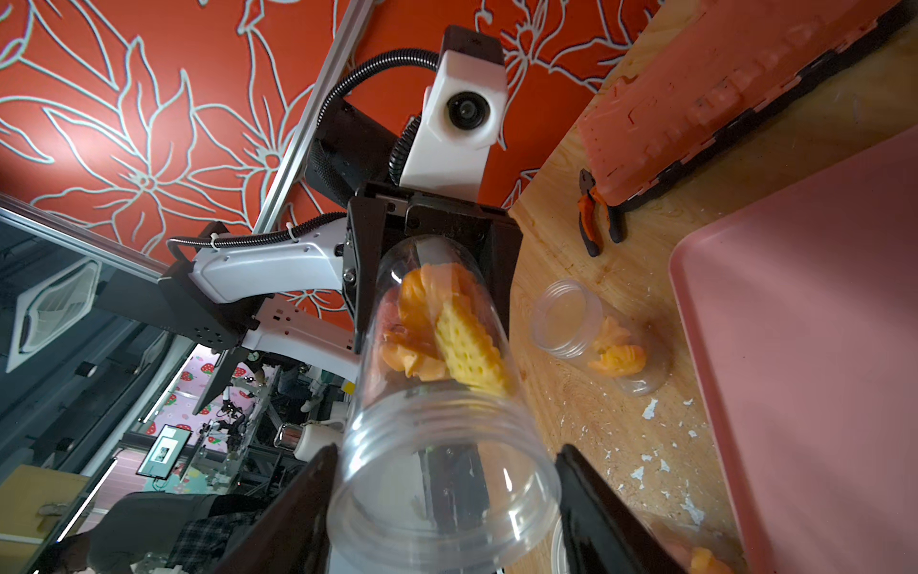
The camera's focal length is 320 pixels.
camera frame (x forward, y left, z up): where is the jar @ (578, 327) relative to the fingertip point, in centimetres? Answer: (16.5, -10.4, 1.5)
